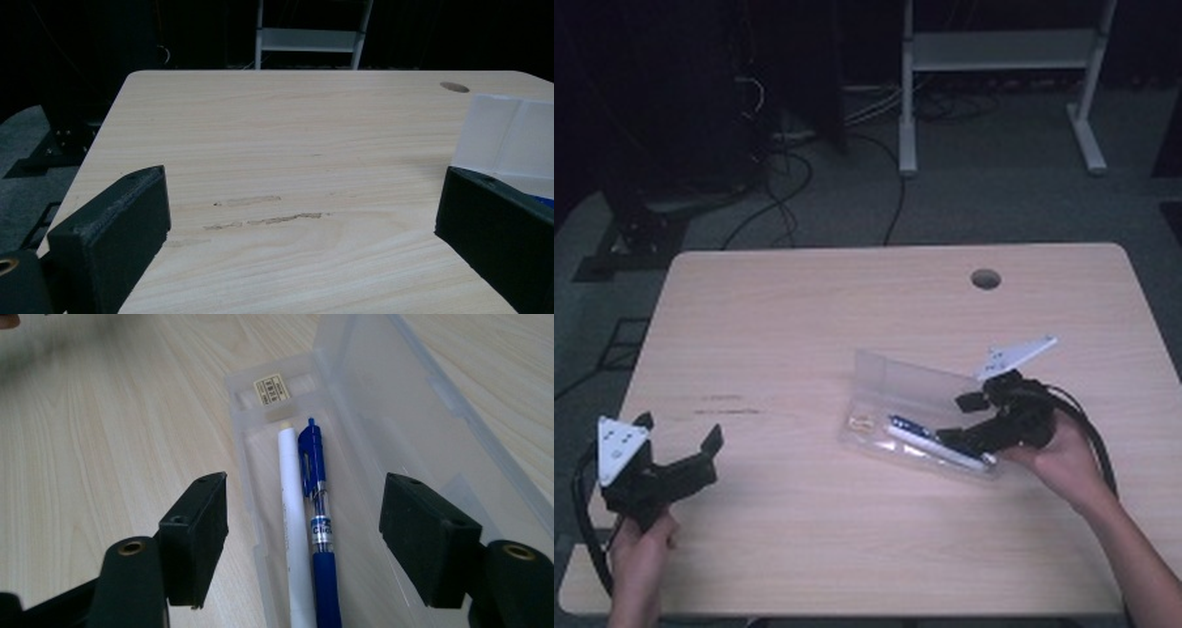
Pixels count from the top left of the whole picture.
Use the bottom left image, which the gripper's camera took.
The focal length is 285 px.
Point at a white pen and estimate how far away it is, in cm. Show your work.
Position in the image: (292, 510)
Endpoints: (285, 529), (306, 526)
Apparent size = sqrt((306 - 285)^2 + (529 - 526)^2) = 21 px
Physical size ≈ 1.2 cm
Distance = focal length * physical size / apparent size = 285 * 1.2 / 21 = 16.3 cm
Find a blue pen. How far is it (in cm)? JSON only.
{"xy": [316, 503], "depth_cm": 16.8}
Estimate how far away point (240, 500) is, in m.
0.19
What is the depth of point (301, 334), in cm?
26.2
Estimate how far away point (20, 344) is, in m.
0.33
